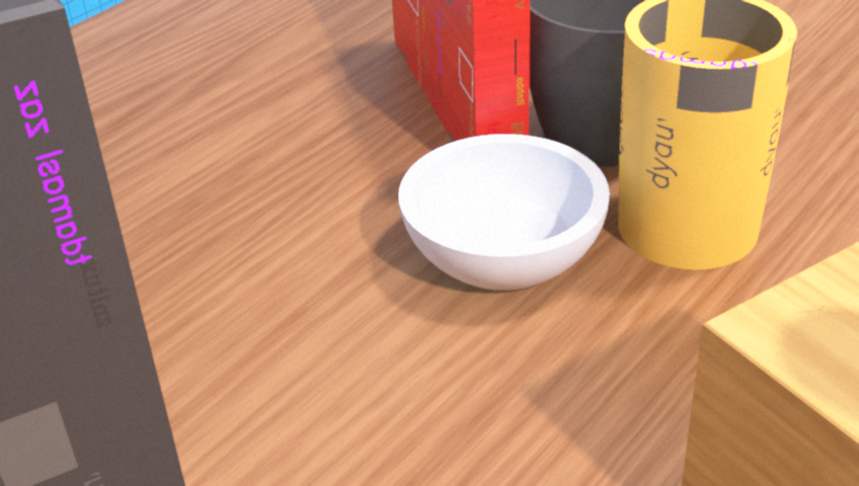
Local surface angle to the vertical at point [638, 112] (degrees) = 1
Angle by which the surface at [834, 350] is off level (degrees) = 0
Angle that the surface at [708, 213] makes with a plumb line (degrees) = 2
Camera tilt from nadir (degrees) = 52
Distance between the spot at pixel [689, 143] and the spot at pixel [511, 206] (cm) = 7.1
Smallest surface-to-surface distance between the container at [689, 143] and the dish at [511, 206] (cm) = 0.6
